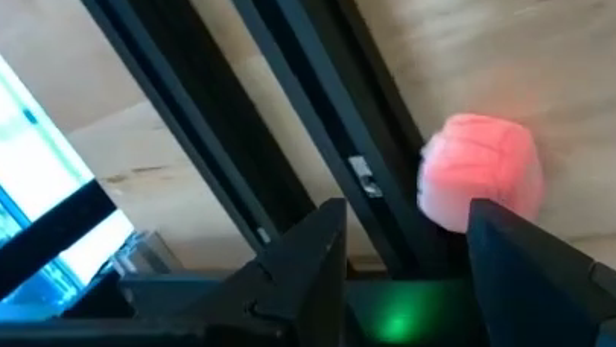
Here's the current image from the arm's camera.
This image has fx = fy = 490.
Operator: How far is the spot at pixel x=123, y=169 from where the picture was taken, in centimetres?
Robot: Around 23.5 cm.
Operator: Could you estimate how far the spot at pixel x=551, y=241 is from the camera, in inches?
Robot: Around 3.1 in.
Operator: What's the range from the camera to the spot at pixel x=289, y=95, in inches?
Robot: Around 5.1 in.
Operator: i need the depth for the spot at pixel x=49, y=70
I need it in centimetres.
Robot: Around 22.2 cm.
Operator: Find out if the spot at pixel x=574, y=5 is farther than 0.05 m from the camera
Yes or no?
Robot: Yes.
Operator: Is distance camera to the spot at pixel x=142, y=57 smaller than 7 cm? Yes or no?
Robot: No.
